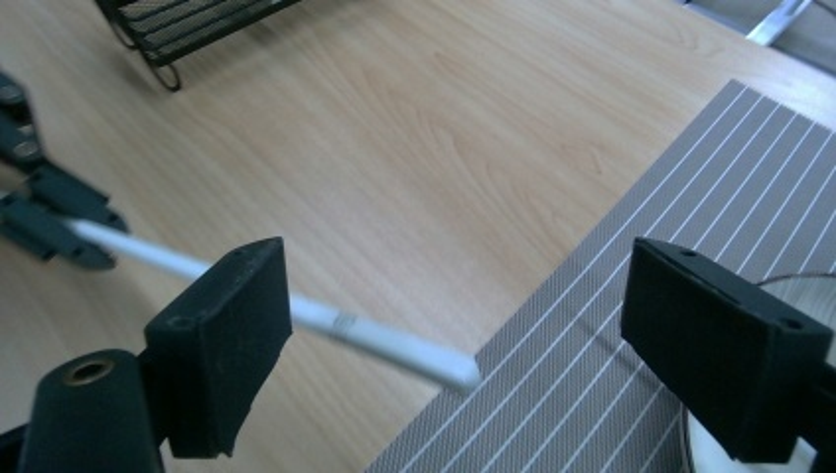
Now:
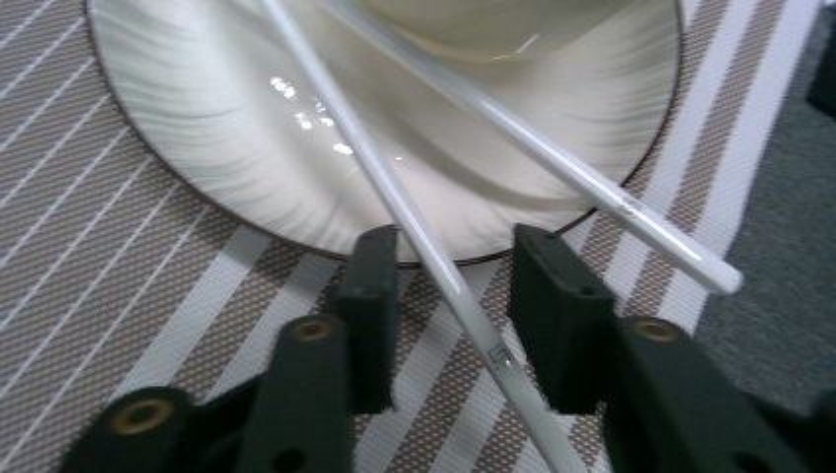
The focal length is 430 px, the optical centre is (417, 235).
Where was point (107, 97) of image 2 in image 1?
out of view
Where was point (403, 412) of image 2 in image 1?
out of view
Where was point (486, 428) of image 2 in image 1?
out of view
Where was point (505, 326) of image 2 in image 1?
out of view
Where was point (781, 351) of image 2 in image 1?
out of view
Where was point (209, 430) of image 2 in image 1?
on the gripper
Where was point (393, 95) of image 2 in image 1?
out of view
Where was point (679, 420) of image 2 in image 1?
on the gripper
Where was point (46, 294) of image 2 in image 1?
out of view
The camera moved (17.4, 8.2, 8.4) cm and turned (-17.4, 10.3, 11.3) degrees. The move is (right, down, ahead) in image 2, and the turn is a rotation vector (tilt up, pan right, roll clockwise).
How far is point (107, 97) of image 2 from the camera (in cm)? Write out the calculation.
In image 1: out of view, so can't triangulate
Depth ≈ 14.2 cm
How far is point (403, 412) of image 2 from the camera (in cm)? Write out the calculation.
In image 1: out of view, so can't triangulate
Depth ≈ 13.1 cm
